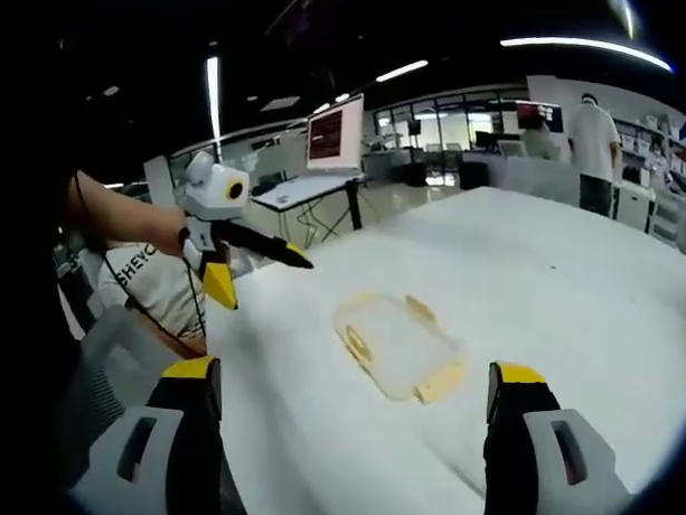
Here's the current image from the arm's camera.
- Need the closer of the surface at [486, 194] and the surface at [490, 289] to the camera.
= surface at [490, 289]
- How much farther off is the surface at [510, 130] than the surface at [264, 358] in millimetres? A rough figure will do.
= 3239
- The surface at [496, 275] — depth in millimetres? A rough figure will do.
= 361
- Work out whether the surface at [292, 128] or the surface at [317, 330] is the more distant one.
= surface at [292, 128]
